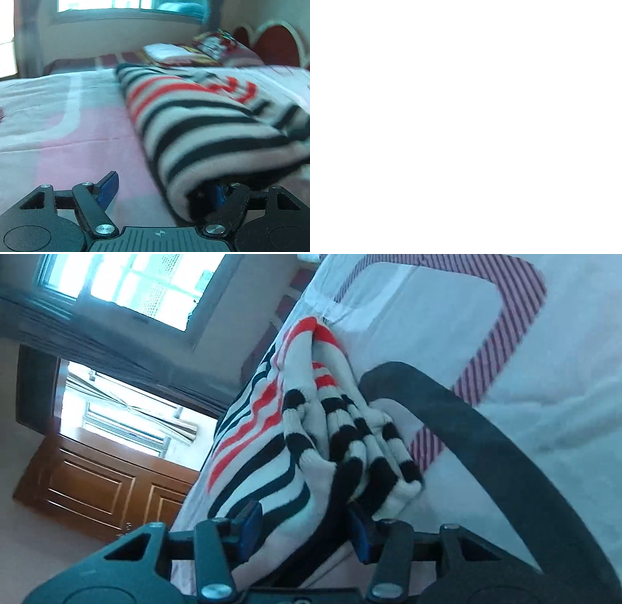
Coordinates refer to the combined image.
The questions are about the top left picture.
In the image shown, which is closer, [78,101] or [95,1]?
[78,101]

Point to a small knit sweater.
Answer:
[210, 129]

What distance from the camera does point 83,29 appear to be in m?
1.539

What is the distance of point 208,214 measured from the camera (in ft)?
0.443

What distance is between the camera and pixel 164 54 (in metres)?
1.338

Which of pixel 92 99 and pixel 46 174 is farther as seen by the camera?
pixel 92 99

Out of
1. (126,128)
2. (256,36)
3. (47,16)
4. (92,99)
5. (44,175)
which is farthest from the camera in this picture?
(256,36)

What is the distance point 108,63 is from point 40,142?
1.428 metres

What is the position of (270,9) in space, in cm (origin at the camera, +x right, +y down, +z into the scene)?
(119.2, -123.5, 139.2)

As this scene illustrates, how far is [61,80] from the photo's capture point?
1.292 feet

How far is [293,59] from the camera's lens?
127.6 cm

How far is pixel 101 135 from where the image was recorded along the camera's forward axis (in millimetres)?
247

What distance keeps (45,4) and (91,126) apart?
5.811ft

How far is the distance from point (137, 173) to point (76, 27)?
5.893 ft

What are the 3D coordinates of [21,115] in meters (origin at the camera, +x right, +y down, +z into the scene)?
(-0.226, -0.020, 0.257)

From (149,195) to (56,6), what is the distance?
1.895m

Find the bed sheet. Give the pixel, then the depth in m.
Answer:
[59, 129], 0.244 m

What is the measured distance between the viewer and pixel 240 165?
0.127m

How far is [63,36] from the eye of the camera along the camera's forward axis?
1483 millimetres

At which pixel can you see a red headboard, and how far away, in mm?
(278, 44), 1396 mm
